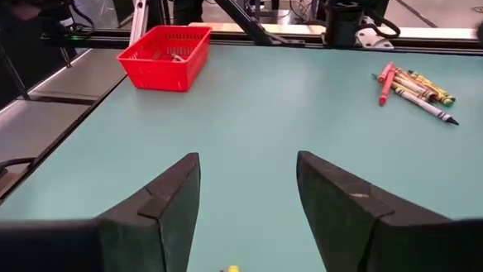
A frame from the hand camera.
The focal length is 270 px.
If we only count the gripper's forward direction, how far is the red crayon at (387, 68) from the fingertips?
Answer:
0.35 m
L/R offset to the red crayon at (387, 68) from the tips?
Answer:
Right: 0.26 m
